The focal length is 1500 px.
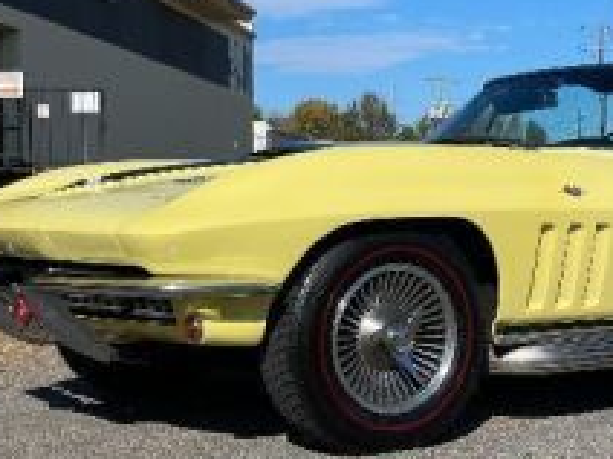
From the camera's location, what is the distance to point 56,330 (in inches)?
203

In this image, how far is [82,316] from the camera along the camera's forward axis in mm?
5066

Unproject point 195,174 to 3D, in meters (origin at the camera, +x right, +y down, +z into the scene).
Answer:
(-0.38, -0.19, 5.33)

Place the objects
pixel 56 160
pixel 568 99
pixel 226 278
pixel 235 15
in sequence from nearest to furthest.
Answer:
pixel 226 278, pixel 568 99, pixel 56 160, pixel 235 15

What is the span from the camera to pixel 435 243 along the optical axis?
5.11m

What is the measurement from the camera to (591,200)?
5.49 metres

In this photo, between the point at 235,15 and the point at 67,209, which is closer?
the point at 67,209

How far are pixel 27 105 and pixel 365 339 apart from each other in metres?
30.0

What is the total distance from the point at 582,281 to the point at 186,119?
43.2 meters

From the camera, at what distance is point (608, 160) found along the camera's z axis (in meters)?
5.77

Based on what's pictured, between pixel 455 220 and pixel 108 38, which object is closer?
pixel 455 220

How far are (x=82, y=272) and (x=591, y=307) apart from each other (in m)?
1.85

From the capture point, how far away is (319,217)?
4837 mm

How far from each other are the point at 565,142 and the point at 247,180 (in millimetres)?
2037

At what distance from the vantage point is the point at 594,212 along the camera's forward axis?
18.0 feet

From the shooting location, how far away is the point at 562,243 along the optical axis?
17.8 feet

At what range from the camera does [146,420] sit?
5765mm

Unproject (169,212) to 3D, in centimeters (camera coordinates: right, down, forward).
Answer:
(-42, -5, 477)

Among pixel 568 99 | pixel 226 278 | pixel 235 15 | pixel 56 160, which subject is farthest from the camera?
pixel 235 15

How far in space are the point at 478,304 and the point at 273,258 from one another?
2.81 ft

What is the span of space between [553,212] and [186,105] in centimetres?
4330

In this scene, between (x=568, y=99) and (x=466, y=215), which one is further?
(x=568, y=99)

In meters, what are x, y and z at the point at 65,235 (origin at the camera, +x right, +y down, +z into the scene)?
(-0.79, 0.02, 5.10)
